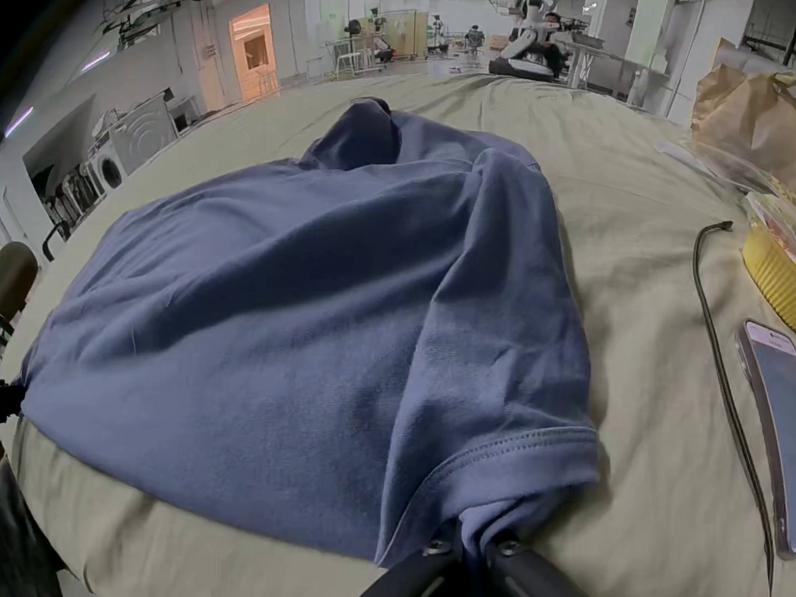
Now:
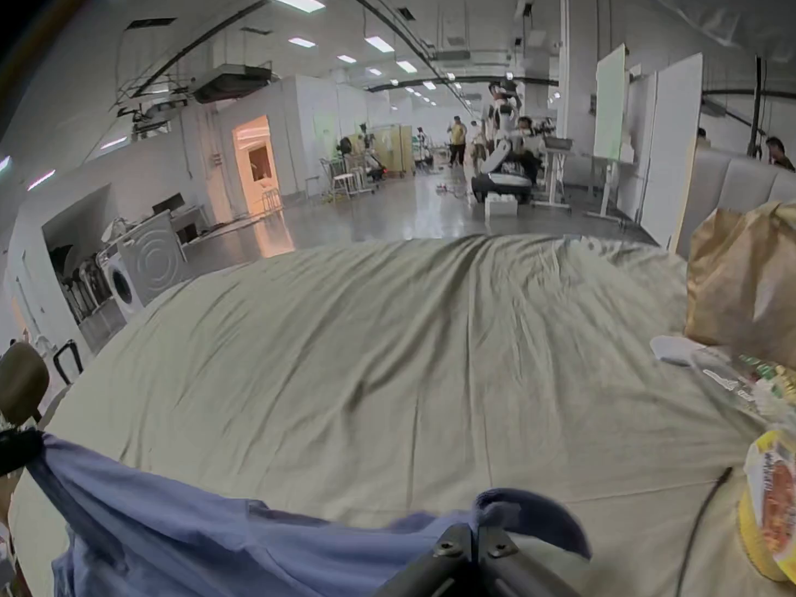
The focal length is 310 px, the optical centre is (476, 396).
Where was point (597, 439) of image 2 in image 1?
[600, 161]
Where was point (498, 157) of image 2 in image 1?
[520, 45]
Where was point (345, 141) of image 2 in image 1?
[354, 23]
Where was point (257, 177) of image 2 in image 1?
[252, 65]
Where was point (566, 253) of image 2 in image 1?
[579, 95]
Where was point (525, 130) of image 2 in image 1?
[553, 24]
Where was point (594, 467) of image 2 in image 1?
[598, 171]
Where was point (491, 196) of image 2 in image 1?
[508, 79]
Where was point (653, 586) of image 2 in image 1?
[667, 251]
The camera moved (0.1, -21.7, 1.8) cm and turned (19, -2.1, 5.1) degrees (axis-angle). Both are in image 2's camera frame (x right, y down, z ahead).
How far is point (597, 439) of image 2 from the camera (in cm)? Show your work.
Match in image 1: (600, 161)
Lens distortion: too large to triangulate
Estimated depth: about 30.9 cm
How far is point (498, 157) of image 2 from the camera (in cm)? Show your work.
Match in image 1: (520, 45)
Lens distortion: too large to triangulate
Estimated depth: about 292.4 cm
